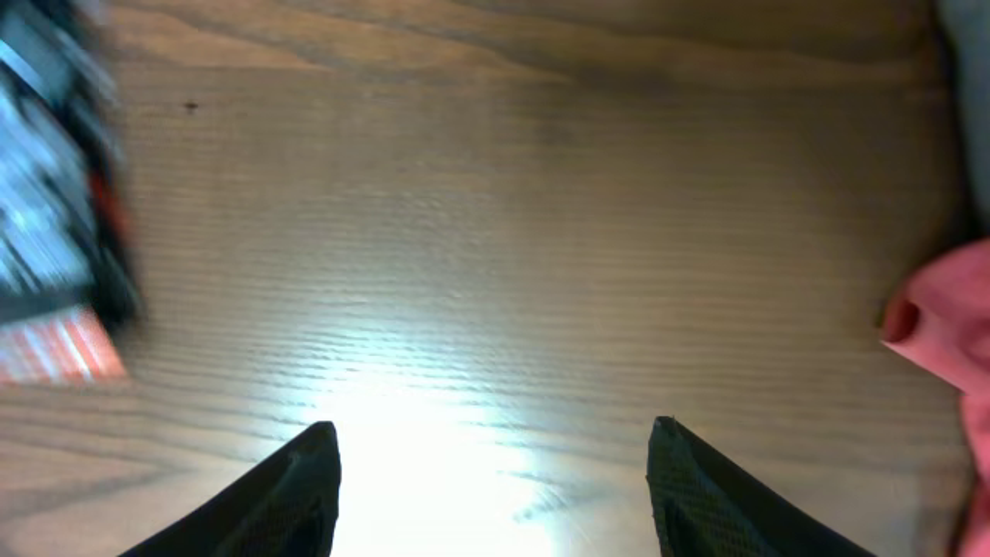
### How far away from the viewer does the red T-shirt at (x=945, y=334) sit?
0.210 meters

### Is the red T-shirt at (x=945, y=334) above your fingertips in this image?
yes

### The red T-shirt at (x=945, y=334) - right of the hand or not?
yes

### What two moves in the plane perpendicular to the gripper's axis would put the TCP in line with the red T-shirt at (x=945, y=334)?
0.192 meters to the right, 0.039 meters down

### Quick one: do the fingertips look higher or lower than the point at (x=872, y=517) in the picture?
higher

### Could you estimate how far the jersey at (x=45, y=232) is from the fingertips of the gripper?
0.233 meters

